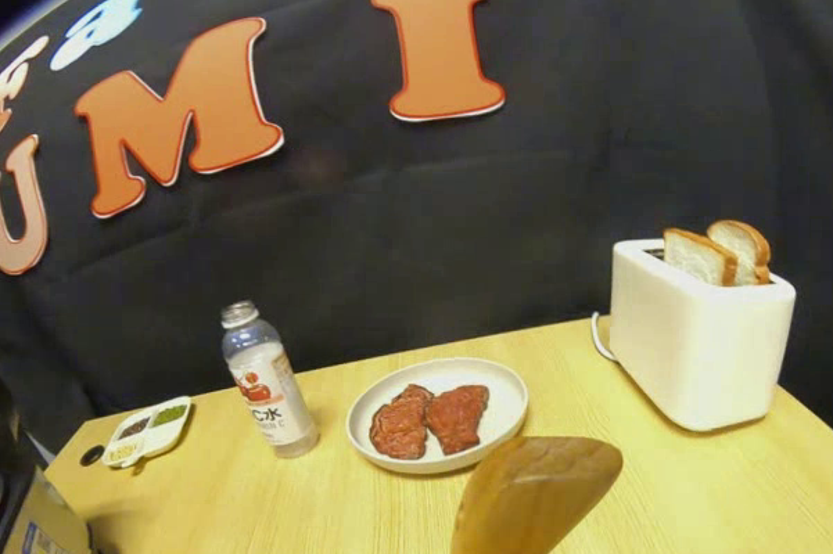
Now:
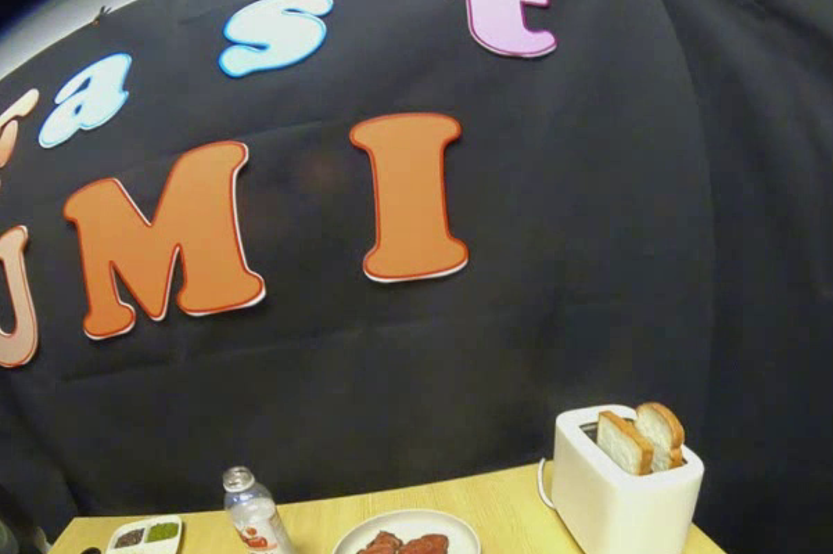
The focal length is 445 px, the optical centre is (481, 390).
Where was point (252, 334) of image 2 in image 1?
[270, 187]
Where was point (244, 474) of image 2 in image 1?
[247, 309]
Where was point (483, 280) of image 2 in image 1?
[521, 122]
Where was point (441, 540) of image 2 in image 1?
[480, 391]
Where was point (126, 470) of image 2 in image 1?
[137, 356]
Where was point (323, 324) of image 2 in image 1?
[347, 169]
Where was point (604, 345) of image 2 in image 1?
[659, 198]
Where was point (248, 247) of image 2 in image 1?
[265, 101]
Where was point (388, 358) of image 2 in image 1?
[420, 201]
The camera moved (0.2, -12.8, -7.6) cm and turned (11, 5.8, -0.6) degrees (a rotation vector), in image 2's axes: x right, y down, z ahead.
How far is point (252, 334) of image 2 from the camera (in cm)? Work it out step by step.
Same point in image 1: (270, 187)
Lens distortion: too large to triangulate
Depth by eye ≈ 60.0 cm
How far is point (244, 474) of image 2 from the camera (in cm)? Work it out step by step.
Same point in image 1: (247, 309)
Lens distortion: too large to triangulate
Depth by eye ≈ 45.5 cm
